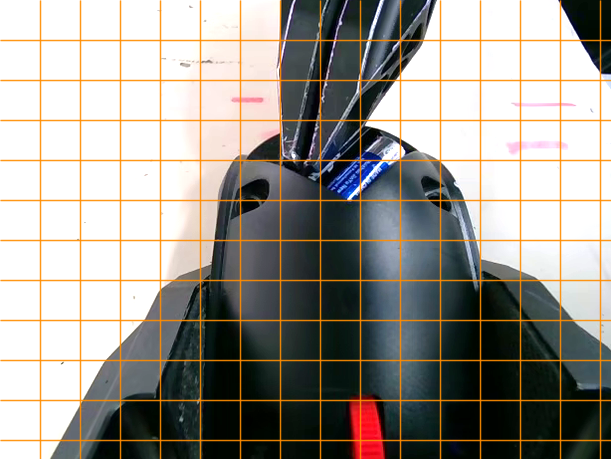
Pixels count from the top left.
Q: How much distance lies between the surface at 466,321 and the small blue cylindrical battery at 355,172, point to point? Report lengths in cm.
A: 4
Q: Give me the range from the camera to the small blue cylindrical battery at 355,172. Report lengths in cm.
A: 9
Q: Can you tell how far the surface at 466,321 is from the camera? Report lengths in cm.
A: 8
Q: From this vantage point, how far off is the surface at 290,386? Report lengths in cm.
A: 7
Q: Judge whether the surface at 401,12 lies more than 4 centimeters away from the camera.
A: yep
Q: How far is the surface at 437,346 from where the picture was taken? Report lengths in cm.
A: 7
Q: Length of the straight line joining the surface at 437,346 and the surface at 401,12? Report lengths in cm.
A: 7
